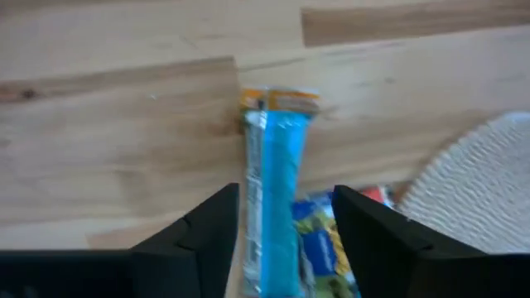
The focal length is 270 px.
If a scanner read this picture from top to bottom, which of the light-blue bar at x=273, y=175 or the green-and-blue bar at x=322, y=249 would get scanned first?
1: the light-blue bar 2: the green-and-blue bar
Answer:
1: the light-blue bar
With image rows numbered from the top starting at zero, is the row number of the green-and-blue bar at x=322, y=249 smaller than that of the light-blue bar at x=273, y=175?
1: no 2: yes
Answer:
1: no
